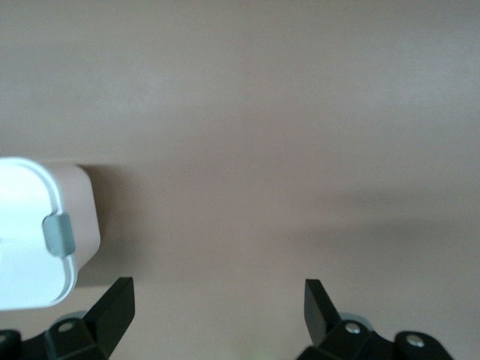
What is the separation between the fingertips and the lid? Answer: 15.7 inches
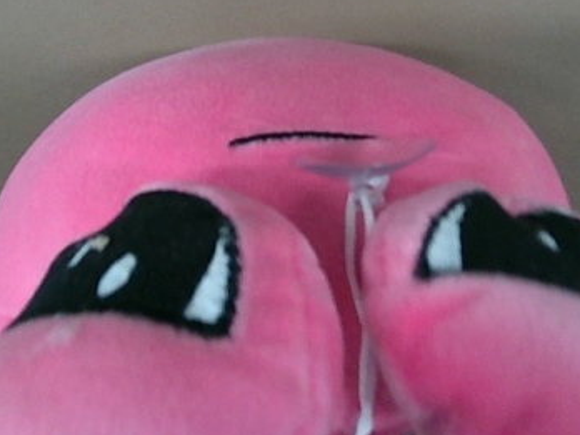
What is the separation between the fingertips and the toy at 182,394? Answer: 3.5 inches
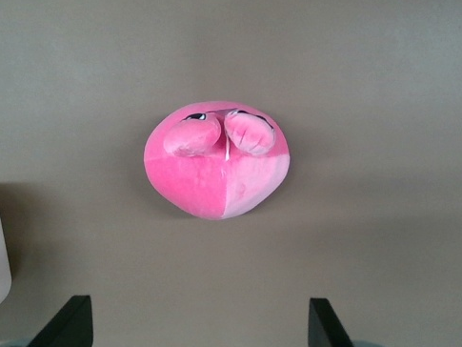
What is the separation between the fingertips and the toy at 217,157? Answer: 9.6 inches
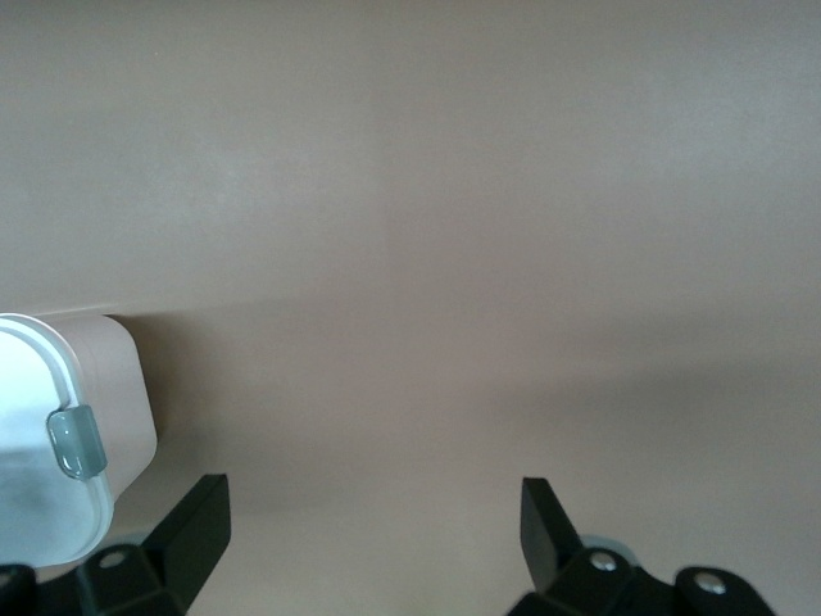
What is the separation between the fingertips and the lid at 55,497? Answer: 16.9 inches
